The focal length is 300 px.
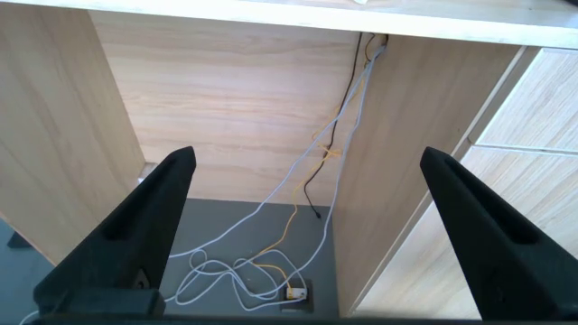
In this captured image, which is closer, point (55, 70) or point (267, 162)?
point (55, 70)

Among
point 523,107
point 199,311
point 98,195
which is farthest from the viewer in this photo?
point 199,311

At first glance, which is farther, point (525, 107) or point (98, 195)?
point (98, 195)

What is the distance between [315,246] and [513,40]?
1.036 metres

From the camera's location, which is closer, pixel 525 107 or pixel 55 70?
pixel 525 107

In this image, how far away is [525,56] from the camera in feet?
0.989

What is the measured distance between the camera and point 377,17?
0.843ft

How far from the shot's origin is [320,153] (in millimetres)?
1106

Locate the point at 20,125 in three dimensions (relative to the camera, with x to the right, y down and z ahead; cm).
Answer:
(-55.7, -9.3, 63.0)

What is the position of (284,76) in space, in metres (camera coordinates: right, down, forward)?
(-0.016, -0.274, 0.896)

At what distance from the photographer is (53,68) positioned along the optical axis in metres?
0.695

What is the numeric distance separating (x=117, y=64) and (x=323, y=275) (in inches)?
38.75

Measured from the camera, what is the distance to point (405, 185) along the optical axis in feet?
1.929

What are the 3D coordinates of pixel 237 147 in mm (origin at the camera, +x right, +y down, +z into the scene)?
(-188, -79, 1112)

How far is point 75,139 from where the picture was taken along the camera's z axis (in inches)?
30.66

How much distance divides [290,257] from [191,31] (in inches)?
33.24

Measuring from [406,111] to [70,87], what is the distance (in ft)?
2.604

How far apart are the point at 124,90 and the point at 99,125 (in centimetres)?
15.0

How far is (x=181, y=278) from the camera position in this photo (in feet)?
3.658

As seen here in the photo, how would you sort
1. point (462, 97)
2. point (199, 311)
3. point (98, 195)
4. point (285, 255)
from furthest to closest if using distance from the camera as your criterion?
point (285, 255) > point (199, 311) > point (98, 195) > point (462, 97)

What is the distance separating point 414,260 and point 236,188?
0.824 meters

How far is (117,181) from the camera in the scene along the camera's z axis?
3.243 ft

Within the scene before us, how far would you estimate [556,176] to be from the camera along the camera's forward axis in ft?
1.310
